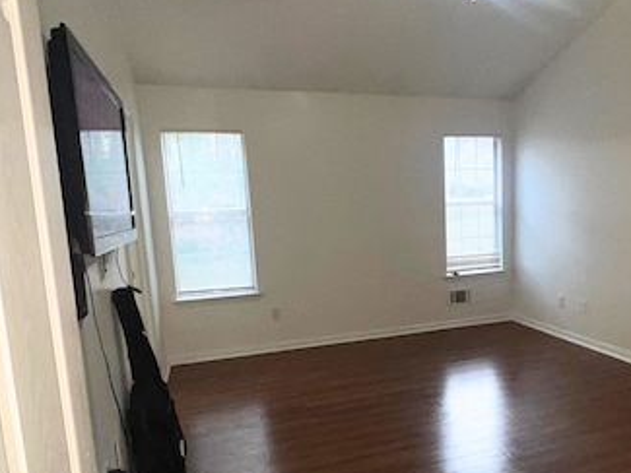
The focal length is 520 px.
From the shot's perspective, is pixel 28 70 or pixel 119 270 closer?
pixel 28 70

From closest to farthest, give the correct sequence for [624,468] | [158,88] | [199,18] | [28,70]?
[28,70] → [624,468] → [199,18] → [158,88]

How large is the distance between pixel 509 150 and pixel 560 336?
2.04m

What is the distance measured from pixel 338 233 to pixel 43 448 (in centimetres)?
441

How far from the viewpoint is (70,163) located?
1.79 meters

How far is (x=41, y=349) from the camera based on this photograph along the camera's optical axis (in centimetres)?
74

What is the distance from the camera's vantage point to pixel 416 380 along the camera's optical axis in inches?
153

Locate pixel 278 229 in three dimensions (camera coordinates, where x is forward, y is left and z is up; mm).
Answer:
(4935, 297, 40)

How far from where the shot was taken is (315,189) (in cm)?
497

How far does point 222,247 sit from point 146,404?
2.48 meters

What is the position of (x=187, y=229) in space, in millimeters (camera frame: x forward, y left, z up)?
(4869, 1080, 32)

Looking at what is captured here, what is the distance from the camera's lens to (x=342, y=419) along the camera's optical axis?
3.30 metres

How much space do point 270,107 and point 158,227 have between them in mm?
1437

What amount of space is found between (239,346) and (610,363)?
3269 millimetres

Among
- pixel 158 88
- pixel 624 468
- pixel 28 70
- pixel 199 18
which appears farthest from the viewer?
pixel 158 88

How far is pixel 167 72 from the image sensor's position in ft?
14.9

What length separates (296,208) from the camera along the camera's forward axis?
4.95 meters

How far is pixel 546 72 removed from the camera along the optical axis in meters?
4.80

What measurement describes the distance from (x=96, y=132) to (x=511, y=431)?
2614mm

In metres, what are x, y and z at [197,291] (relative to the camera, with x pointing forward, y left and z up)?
(4.91, 1.02, -0.53)

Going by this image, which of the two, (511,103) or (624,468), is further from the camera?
(511,103)

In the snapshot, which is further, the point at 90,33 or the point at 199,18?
the point at 199,18

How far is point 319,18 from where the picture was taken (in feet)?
13.0
